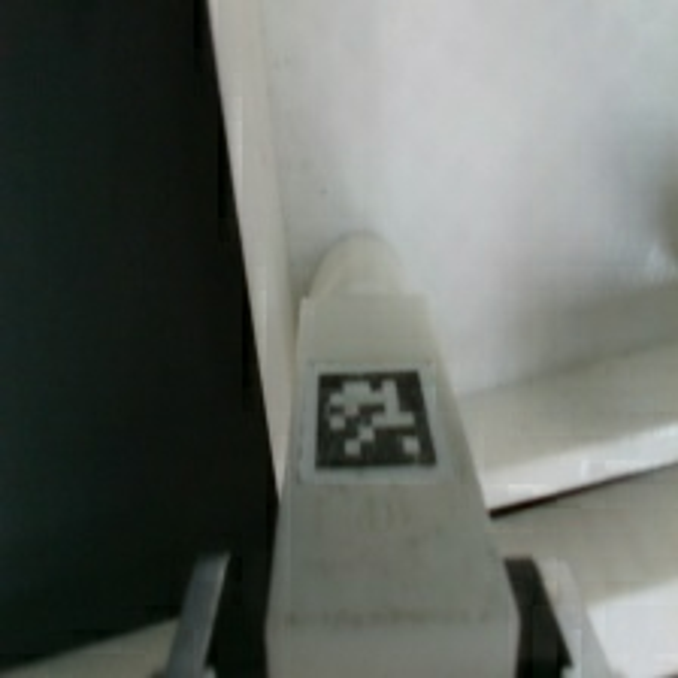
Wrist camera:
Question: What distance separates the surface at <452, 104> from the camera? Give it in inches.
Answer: Maybe 5.2 in.

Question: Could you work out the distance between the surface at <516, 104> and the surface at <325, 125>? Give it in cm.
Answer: I'd say 5.2 cm.

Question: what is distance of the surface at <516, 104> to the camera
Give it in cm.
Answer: Close to 13.1 cm.

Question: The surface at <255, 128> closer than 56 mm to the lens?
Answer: no

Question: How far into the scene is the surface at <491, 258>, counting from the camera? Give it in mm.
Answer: Maybe 140 mm.

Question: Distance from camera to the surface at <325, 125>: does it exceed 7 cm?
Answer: yes

